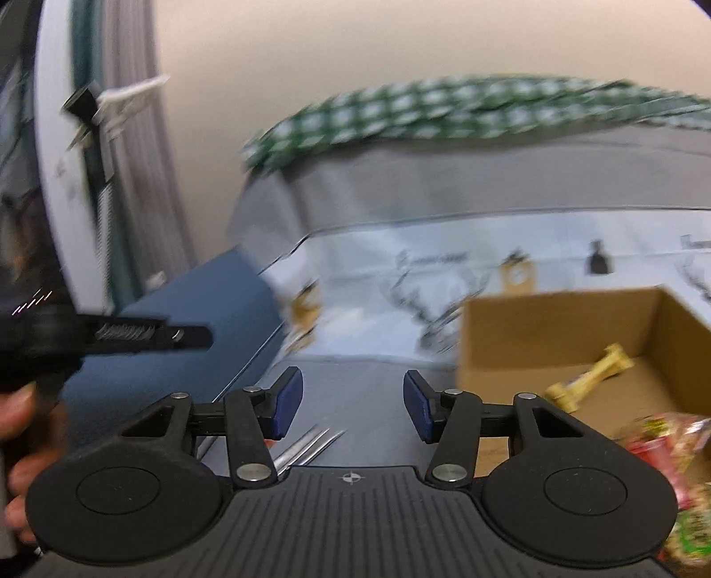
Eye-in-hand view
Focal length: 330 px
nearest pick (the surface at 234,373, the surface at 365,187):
surface at 234,373
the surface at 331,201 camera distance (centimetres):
61.4
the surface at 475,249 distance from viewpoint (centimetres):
56.3
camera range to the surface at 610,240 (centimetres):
47.0
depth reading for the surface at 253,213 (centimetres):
63.5
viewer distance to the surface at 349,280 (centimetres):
62.5
